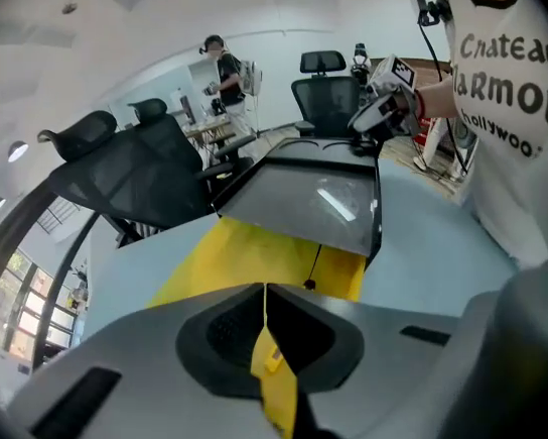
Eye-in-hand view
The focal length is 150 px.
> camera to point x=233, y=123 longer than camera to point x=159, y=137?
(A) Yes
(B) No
A
